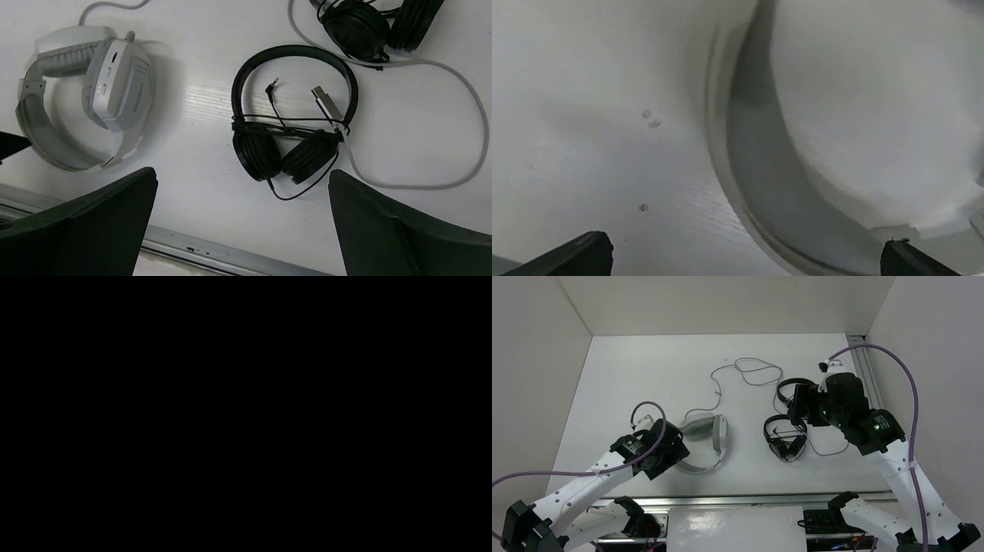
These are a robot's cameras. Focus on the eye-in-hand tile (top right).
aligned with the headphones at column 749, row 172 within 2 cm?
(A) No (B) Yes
A
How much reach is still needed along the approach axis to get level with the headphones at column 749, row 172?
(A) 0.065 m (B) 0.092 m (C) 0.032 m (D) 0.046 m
A
